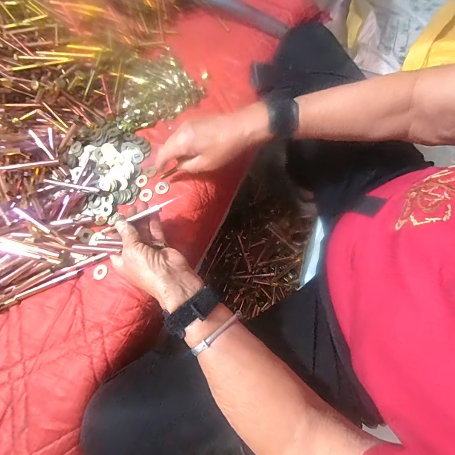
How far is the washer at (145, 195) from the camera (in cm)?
43.1
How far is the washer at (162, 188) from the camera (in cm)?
42.8
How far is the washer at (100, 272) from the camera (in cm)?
38.3
